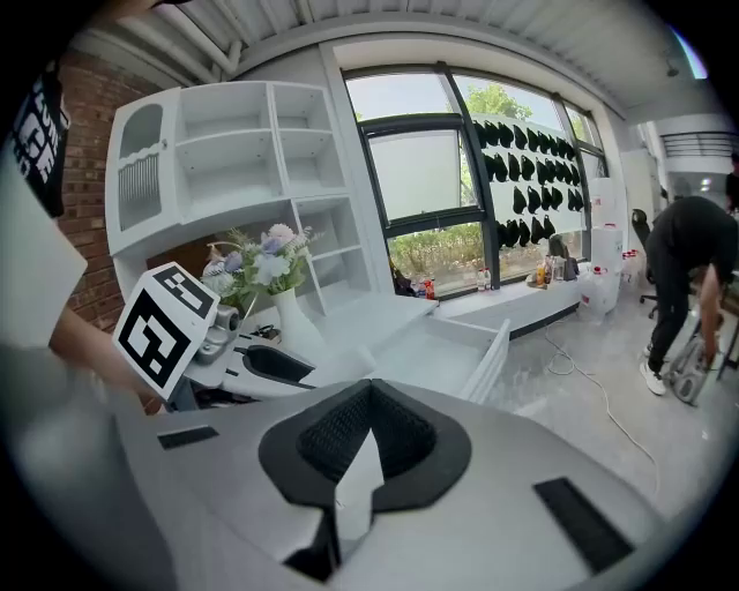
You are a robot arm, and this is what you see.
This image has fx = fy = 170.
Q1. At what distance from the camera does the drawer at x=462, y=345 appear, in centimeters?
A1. 53.9 cm

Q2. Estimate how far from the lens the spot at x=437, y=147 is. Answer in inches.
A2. 45.0 in

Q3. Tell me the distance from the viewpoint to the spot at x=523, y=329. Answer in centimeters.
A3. 121.0 cm

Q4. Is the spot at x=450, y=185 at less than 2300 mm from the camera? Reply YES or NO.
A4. YES

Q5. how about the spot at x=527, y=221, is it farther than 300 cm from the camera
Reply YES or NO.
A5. NO

